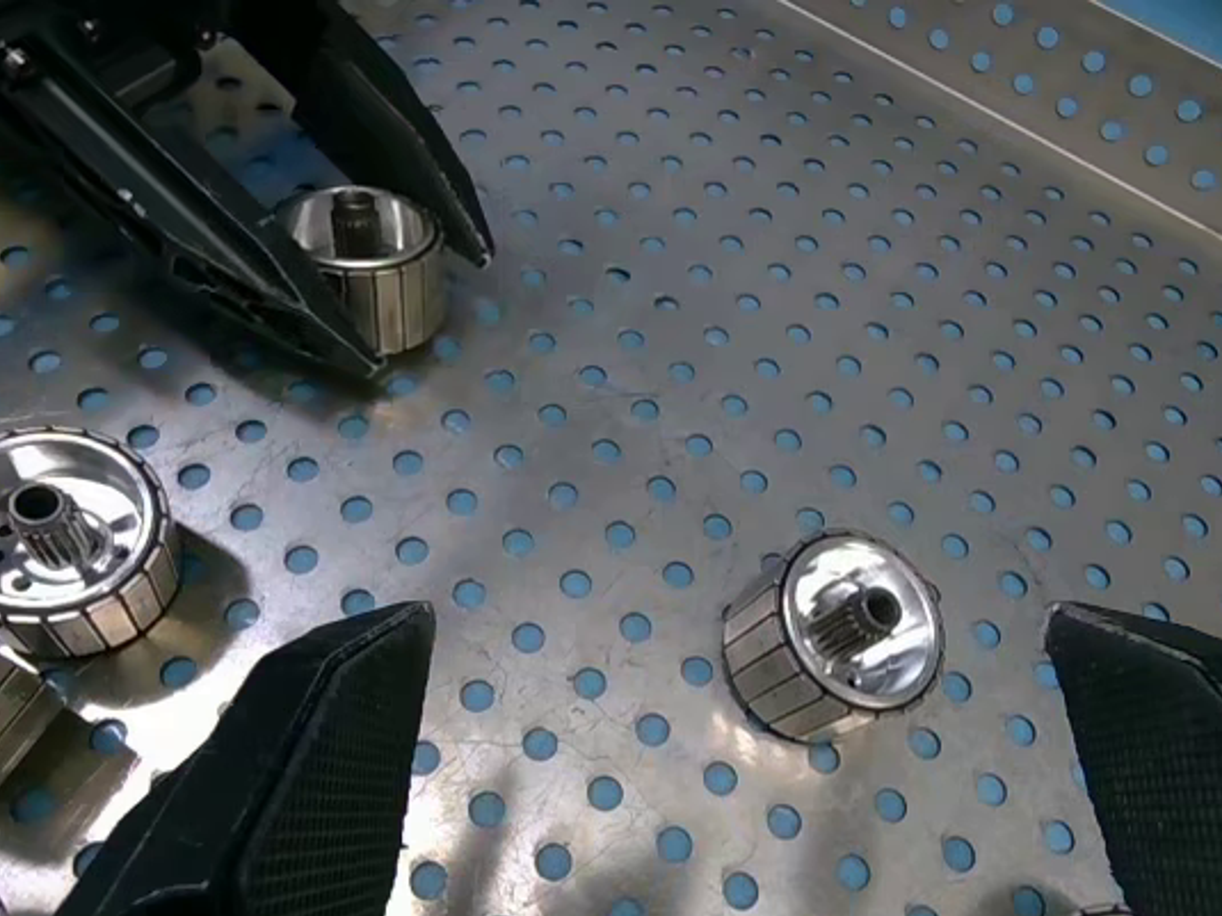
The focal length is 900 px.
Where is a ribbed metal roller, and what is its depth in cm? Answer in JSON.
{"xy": [46, 535], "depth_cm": 14.1}
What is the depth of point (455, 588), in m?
0.18
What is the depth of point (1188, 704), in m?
0.08
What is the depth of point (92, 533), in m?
0.15
